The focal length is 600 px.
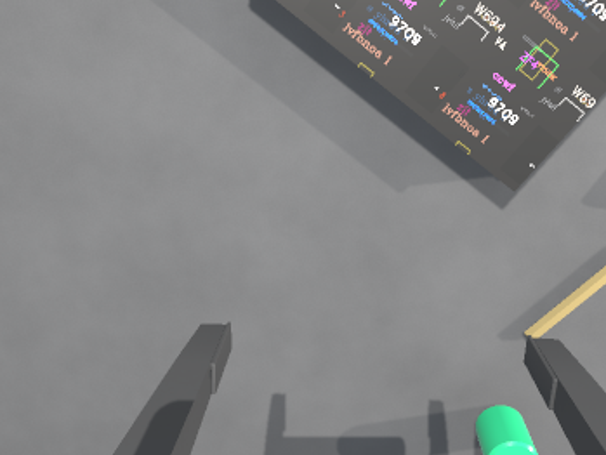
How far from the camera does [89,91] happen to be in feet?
0.918

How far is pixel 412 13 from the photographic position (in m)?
0.236

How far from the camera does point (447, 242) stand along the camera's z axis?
28.7cm

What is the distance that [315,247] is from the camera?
0.965 ft

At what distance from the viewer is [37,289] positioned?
315mm

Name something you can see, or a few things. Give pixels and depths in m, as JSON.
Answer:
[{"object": "cylinder", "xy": [506, 445], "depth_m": 0.284}]

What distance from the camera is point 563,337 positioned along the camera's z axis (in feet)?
0.976

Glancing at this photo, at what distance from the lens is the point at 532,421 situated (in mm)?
314
